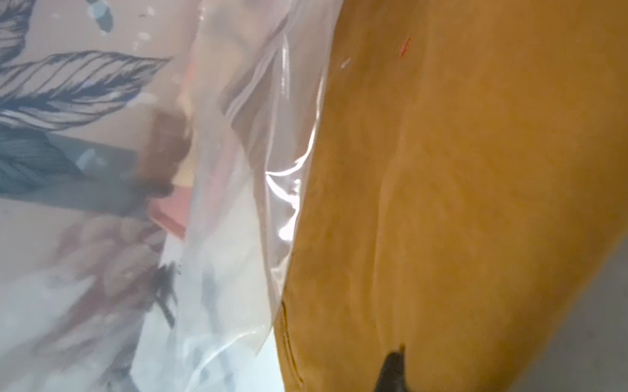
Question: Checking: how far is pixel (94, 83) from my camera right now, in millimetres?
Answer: Around 630 mm.

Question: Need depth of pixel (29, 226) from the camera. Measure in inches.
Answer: Depth: 24.0 in.

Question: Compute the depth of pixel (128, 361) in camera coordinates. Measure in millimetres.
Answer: It's roughly 660 mm from the lens.

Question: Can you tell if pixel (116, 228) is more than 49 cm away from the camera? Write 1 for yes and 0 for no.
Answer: 1

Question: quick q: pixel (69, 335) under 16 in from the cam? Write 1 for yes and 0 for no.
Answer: 0

